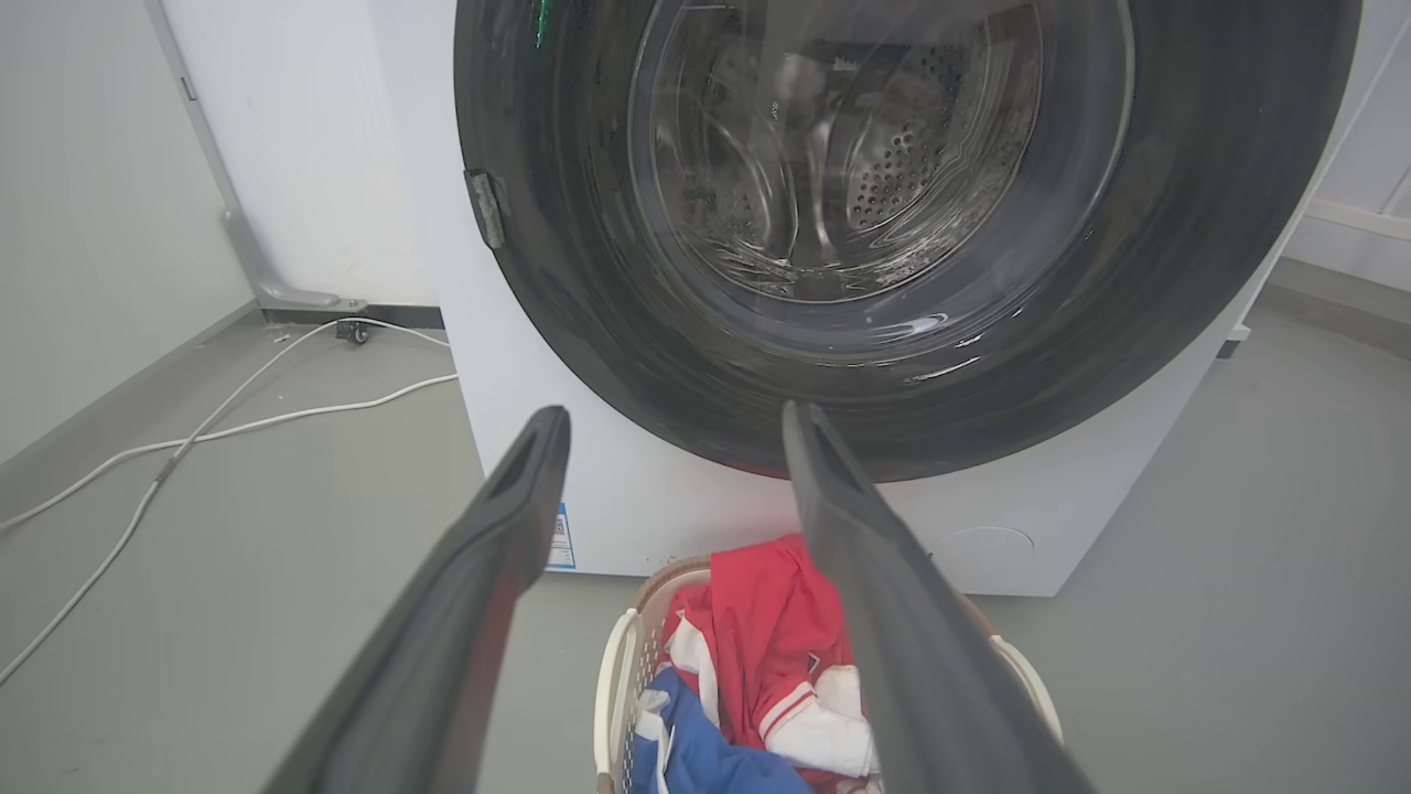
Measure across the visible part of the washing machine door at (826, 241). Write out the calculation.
True span ≈ 48.7 cm
Opposite edges: (485, 241), (1275, 241)
Span in the image = 1275 − 485 = 790 px
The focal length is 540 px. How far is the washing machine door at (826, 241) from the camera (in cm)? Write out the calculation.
Distance from the camera = focal length × true span ÷ span in the image = 540 × 48.7 ÷ 790 = 33.3 cm
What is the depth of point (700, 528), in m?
0.549
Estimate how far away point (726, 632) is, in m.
0.447
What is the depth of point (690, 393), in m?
0.411
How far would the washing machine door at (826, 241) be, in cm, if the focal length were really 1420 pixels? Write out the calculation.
Distance from the camera = focal length × true span ÷ span in the image = 1420 × 48.7 ÷ 790 = 87.5 cm
